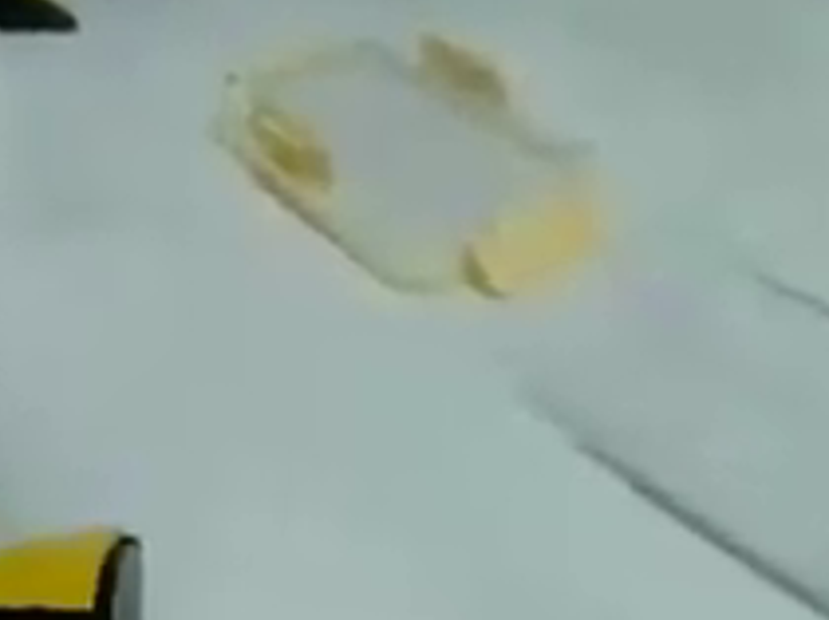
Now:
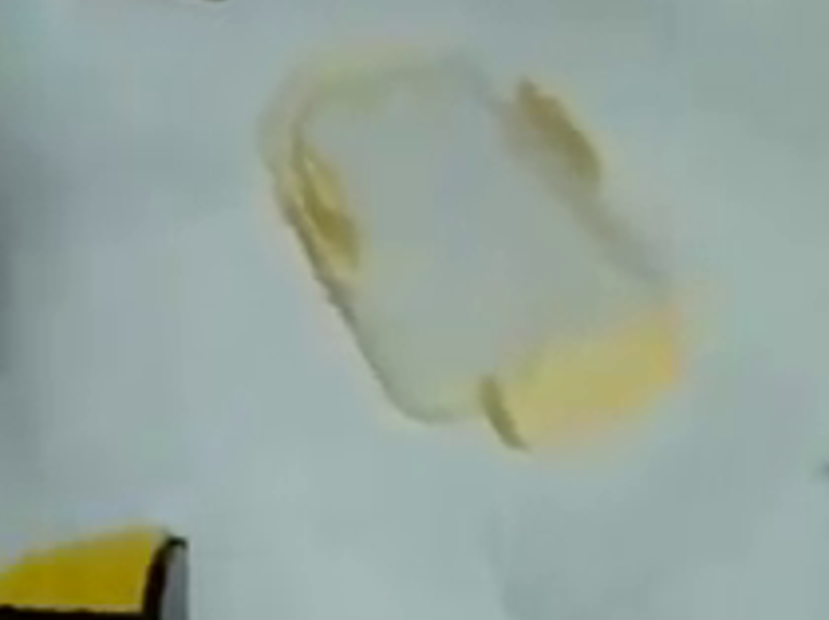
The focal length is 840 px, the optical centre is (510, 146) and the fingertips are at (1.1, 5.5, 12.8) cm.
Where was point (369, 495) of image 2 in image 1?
[385, 352]
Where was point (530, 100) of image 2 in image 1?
[437, 51]
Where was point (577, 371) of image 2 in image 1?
[530, 236]
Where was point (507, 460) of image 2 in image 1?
[489, 307]
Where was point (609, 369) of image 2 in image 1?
[554, 231]
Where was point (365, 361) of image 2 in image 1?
[350, 259]
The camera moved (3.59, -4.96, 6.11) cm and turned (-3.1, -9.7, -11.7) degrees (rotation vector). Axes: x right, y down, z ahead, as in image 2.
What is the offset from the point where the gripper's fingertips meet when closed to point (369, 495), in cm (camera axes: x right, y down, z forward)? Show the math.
Same point in image 1: (385, 352)
Lens distortion: too large to triangulate
Depth by eye ≈ 22.3 cm
Right of the camera ≈ -4.0 cm
Down from the camera ≈ 10.0 cm
From the fingertips = (right, down, depth) - fingertips = (-4.0, 10.0, 22.3) - (1.1, 5.5, 12.8) = (-5.1, 4.5, 9.5) cm
Would the fingertips close on that exact spot? no
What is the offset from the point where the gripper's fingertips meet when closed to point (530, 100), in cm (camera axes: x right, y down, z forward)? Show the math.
Same point in image 1: (437, 51)
Lens distortion: small
With the camera's turn undone = (437, 51) rotated by (3.1, 9.7, 11.7) degrees = (604, 6)
Parallax in y = 6 - 100 = -94 px
Pixels from centre = 6 - 146 = -140 px
Depth = (focal length * move down - pixels from centre * move ahead) / parallax = (840 * (-4.96) - (-140) * 6.11) / (-94) = (-4166.4 - (-855.4)) / (-94) = -3311 / (-94) = 35.2 cm
Right of the camera = (x - centre x) * depth / focal length = (530 - 510) * 35.2 / 840 = 0.8 cm
Down from the camera = (y - centre y) * depth / focal length = (100 - 146) * 35.2 / 840 = -1.9 cm
From the fingertips = (right, down, depth) - fingertips = (0.8, -1.9, 35.2) - (1.1, 5.5, 12.8) = (-0.3, -7.4, 22.4) cm
Would the fingertips close on that exact spot? no
